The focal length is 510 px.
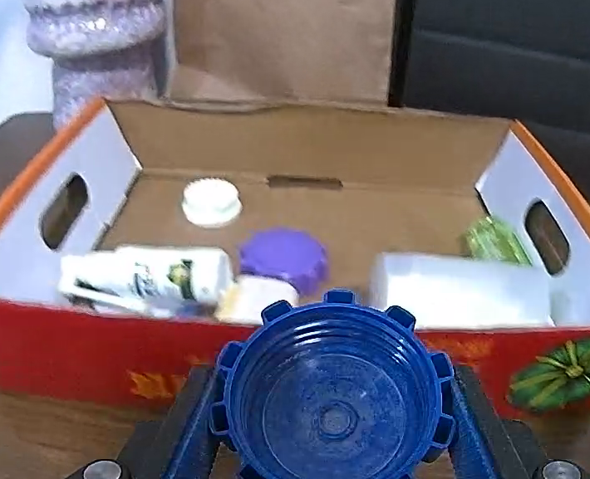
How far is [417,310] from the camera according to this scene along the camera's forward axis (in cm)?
21.1

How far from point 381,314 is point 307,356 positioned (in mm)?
20

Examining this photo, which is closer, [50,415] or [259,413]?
[259,413]

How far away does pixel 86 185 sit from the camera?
322 mm

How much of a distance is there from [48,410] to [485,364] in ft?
0.673

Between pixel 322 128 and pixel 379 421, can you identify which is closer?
pixel 379 421

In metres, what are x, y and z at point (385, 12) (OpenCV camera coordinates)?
(0.074, -0.192, 0.396)

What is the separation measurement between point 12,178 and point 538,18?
1.505 feet

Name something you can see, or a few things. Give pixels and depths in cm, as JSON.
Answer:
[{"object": "white tube", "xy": [144, 279], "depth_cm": 24.8}, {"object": "white cap", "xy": [212, 202], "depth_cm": 34.9}, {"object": "white container", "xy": [464, 289], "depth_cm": 21.6}, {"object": "cardboard box", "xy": [85, 354], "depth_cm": 20.1}, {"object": "blue cap", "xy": [335, 405], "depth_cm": 11.6}, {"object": "green bottle", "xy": [493, 239], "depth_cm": 30.6}]

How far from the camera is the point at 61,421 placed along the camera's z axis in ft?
0.716

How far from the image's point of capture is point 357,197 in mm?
390

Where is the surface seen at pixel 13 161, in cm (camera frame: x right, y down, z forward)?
(-26.8, -7.4, 43.1)

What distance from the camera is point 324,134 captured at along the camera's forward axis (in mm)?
379

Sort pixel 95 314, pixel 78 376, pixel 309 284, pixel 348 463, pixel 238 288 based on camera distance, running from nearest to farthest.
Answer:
pixel 348 463
pixel 95 314
pixel 78 376
pixel 238 288
pixel 309 284

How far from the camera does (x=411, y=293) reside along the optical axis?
0.704 ft

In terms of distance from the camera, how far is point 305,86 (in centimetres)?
43.1

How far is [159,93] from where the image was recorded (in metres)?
0.481

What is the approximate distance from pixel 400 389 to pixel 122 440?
0.506ft
